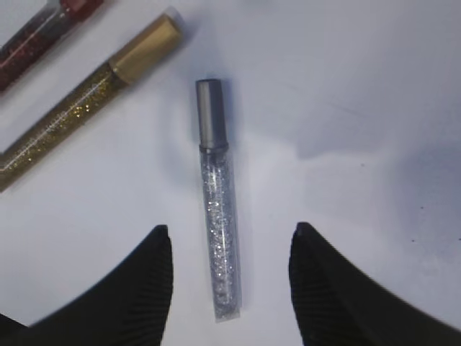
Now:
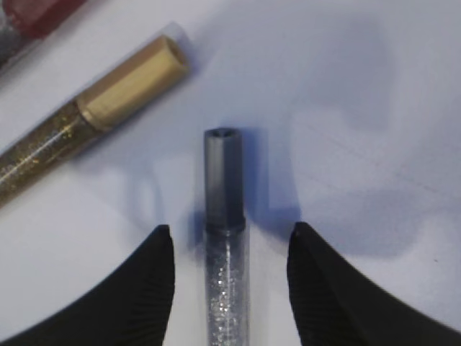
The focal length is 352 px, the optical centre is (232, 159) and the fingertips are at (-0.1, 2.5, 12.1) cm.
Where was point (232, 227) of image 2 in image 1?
[219, 146]
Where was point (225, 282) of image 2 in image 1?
[218, 190]
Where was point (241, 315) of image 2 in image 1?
[230, 215]
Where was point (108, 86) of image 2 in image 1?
[130, 50]
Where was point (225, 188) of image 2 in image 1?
[212, 118]
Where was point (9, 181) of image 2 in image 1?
[62, 124]
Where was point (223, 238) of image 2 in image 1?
[214, 155]
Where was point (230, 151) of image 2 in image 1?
[213, 90]
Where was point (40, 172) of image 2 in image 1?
[83, 117]
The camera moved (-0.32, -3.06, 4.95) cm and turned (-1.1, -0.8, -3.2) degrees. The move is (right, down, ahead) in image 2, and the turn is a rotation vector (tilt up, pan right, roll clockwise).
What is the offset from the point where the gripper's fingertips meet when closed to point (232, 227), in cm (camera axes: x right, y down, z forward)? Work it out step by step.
Same point in image 1: (219, 146)
Lens distortion: small
Corrected for the turn = (219, 146) rotated by (1.1, 0.8, 3.2) degrees = (225, 139)
Disparity in y = 139 - 227 = -88 px
Pixels from centre = 139 - 159 = -20 px
Depth = (focal length × move down - pixels from centre × move ahead) / disparity = (352 × (-3.06) - (-20) × 4.95) / (-88) = (-1077.12 - (-99)) / (-88) = -978.12 / (-88) = 11.1 cm
Right of the camera = (x - centre x) × depth / focal length = (232 - 232) × 11.1 / 352 = 0.0 cm
Down from the camera = (y - centre y) × depth / focal length = (227 - 159) × 11.1 / 352 = 2.1 cm
Offset = (right, down, depth) - fingertips = (0.0, 2.1, 11.1) - (-0.1, 2.5, 12.1) = (0.1, -0.4, -1.0) cm
Would closing now pinch that exact spot? yes
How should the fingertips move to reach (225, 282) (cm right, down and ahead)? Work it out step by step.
Same point in image 1: (218, 190)
Lens distortion: small
Corrected for the turn = (218, 190) rotated by (1.1, 0.8, 3.2) degrees = (221, 182)
Disparity in y = 182 - 282 = -100 px
Pixels from centre = 182 - 159 = 23 px
Depth = (focal length × move down - pixels from centre × move ahead) / disparity = (352 × (-3.06) - 23 × 4.95) / (-100) = (-1077.12 - 113.85) / (-100) = -1190.97 / (-100) = 11.9 cm
Right of the camera = (x - centre x) × depth / focal length = (225 - 232) × 11.9 / 352 = -0.2 cm
Down from the camera = (y - centre y) × depth / focal length = (282 - 159) × 11.9 / 352 = 4.2 cm
Offset = (right, down, depth) - fingertips = (-0.2, 4.2, 11.9) - (-0.1, 2.5, 12.1) = (-0.1, 1.7, -0.2) cm
Would closing now pinch that exact spot? maybe
